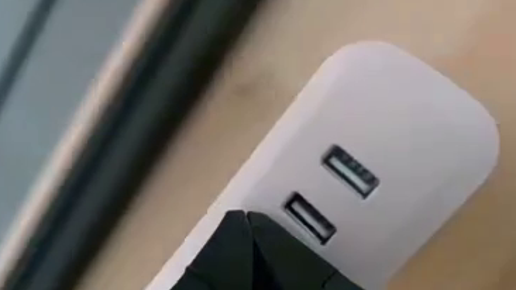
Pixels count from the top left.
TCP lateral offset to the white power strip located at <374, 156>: right 0.024 m
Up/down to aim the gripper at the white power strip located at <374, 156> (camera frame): up
